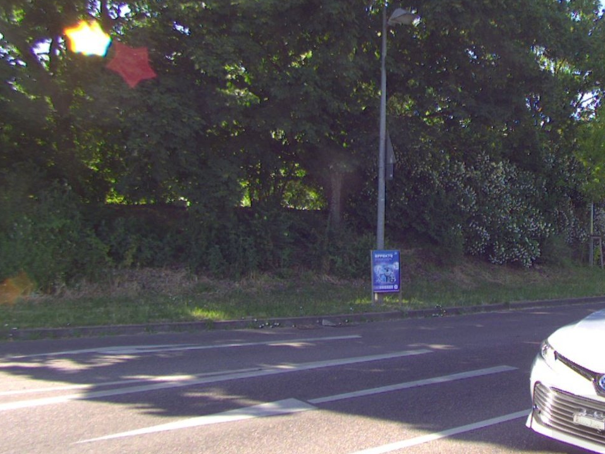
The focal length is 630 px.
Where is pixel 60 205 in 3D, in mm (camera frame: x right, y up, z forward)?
(-5071, 431, 14271)

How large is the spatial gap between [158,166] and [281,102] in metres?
3.02

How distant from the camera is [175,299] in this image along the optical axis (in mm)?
13070

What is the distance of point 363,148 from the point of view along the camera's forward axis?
14.6m

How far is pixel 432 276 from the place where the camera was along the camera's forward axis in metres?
17.0

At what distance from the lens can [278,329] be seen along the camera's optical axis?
10.8m

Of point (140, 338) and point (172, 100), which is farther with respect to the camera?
point (172, 100)

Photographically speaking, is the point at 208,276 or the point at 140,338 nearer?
the point at 140,338

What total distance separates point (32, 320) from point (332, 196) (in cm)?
814

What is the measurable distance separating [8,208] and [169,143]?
155 inches

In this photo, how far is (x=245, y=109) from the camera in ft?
46.2

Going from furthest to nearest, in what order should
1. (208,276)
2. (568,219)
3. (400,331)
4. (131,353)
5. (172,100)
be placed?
(568,219), (208,276), (172,100), (400,331), (131,353)

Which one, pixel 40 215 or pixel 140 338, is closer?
pixel 140 338

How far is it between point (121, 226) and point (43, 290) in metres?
2.20

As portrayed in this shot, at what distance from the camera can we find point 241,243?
14.9 m

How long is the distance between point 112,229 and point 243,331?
5.30m

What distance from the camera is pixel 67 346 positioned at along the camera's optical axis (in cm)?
932

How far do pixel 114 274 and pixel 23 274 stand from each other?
5.59 ft

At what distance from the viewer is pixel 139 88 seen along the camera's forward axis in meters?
12.6

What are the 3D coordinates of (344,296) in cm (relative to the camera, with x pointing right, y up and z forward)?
(96, -150, 1411)

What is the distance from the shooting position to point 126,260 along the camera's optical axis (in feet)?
46.8

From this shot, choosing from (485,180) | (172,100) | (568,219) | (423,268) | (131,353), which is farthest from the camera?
(568,219)

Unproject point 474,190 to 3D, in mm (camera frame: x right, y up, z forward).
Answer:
(5590, 1151, 19847)
